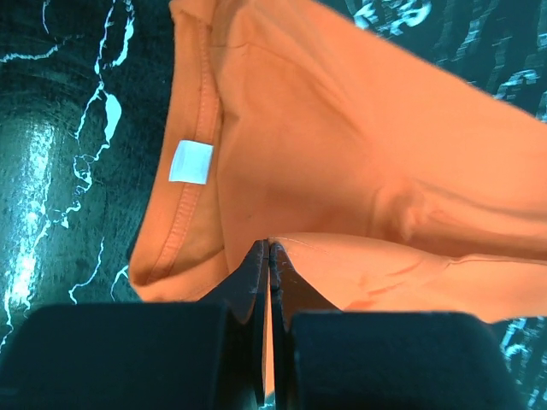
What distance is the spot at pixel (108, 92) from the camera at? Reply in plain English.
It's roughly 19.0 centimetres from the lens.

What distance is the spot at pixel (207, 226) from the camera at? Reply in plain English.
It's roughly 23.1 centimetres from the lens.

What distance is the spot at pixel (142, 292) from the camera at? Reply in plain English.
It's roughly 21.1 centimetres from the lens.

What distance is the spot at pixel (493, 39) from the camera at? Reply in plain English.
It's roughly 27.8 centimetres from the lens.

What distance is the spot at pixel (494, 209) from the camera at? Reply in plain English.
It's roughly 31.4 centimetres from the lens.

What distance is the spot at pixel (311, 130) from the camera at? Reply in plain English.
It's roughly 23.3 centimetres from the lens.

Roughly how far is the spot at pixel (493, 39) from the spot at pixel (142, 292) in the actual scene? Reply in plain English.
Around 33.9 centimetres, point to point.

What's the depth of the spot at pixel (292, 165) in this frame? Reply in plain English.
Roughly 23.7 centimetres.

